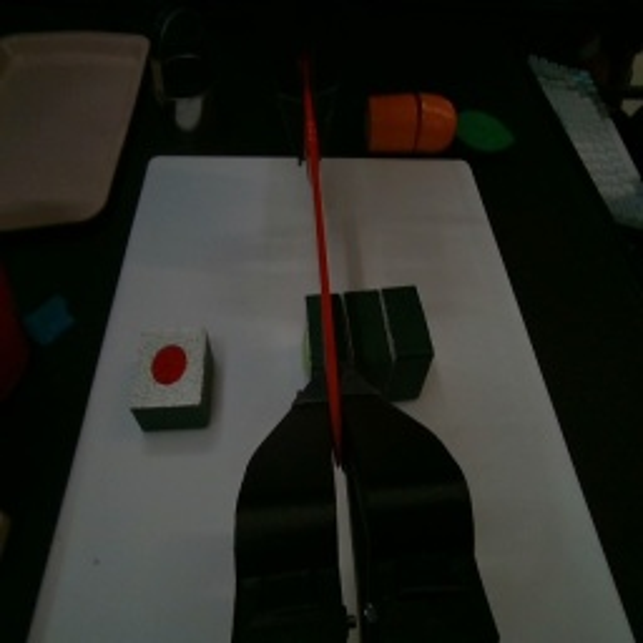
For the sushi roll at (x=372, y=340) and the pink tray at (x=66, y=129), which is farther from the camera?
pink tray
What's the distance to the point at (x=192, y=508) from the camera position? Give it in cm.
18.4
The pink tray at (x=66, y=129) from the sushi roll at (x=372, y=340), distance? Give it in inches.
11.5
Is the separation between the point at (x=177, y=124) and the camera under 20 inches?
Yes.
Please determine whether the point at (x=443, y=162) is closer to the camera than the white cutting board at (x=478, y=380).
No.
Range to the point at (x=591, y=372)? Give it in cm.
22.6
